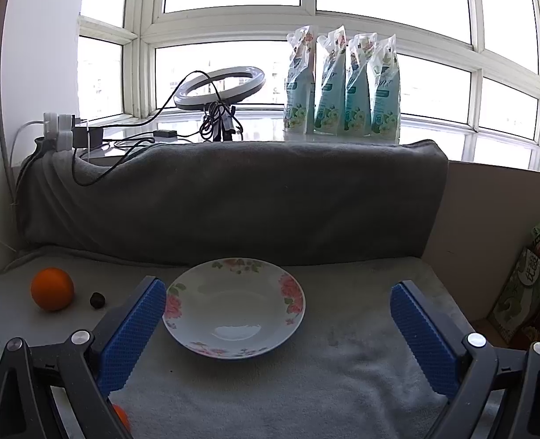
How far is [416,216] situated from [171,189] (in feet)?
1.250

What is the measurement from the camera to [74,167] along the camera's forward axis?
336 millimetres

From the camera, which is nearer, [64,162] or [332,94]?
[64,162]

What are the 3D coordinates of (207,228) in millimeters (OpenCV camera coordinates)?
(-93, 14, 397)

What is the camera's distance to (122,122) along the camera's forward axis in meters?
0.893

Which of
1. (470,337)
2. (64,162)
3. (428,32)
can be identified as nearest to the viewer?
(470,337)

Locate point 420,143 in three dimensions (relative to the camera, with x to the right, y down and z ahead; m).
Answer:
(0.247, -0.121, 0.385)

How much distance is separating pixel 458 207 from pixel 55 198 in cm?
73.6

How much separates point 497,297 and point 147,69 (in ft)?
4.920

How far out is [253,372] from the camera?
0.261m

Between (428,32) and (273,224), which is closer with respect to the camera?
(273,224)

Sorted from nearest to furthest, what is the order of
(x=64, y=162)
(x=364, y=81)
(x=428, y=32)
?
(x=64, y=162) → (x=364, y=81) → (x=428, y=32)

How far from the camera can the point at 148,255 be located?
0.425m

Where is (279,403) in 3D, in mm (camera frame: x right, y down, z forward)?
(9, 183, 227)

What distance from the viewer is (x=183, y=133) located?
51.2 centimetres

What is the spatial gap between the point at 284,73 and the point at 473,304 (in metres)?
1.079

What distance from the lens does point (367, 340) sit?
292mm

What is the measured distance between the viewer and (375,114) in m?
0.513

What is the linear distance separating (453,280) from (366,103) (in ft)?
1.399

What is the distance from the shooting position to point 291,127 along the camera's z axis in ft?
1.724

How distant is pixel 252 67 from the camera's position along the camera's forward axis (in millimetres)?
703

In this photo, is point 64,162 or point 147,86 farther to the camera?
point 147,86

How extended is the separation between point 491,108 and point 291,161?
141.5cm
